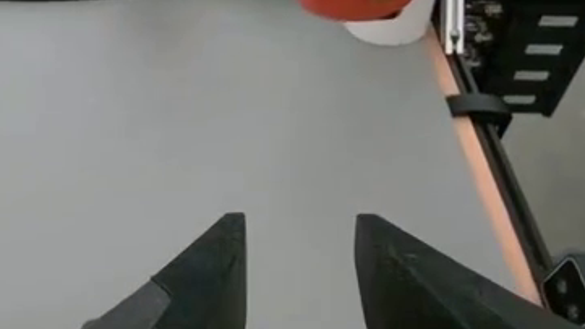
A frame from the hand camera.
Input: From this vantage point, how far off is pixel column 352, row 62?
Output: 22.3 inches
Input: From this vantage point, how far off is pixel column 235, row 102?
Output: 20.1 inches
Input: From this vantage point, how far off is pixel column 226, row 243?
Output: 3.5 inches
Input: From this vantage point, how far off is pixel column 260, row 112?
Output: 19.9 inches
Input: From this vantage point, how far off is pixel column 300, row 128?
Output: 19.4 inches
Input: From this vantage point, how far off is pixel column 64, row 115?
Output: 19.1 inches
